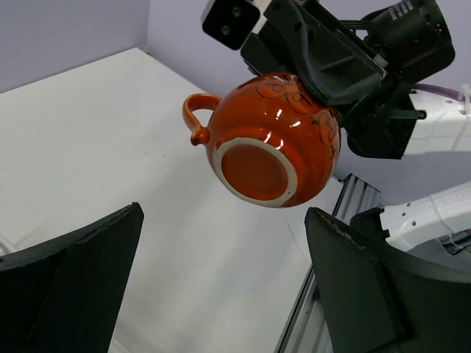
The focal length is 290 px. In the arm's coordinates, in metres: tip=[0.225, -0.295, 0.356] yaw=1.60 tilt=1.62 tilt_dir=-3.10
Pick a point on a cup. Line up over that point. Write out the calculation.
Cup: pixel (269, 140)
Where the gripper would land: (150, 350)
Offset right in the picture ≈ 0.014 m
Offset up in the picture ≈ 0.025 m
Picture right, in the arm's axes = (cos(yaw), sin(yaw)) = (cos(1.60), sin(1.60)) = (-0.029, 1.000)
Picture up, in the arm's axes = (-sin(yaw), cos(yaw)) = (-1.000, -0.029)
Move = offset right × picture right + offset up × picture up = 0.014 × (-0.029, 1.000) + 0.025 × (-1.000, -0.029) = (-0.025, 0.013) m
Target = tip + move = (0.225, -0.295) + (-0.025, 0.013) = (0.200, -0.282) m
Length of the move = √((-0.025)² + 0.013²) = 0.028 m
Lined up already (within 0.02 m)? 0.028 ≥ 0.02, so no
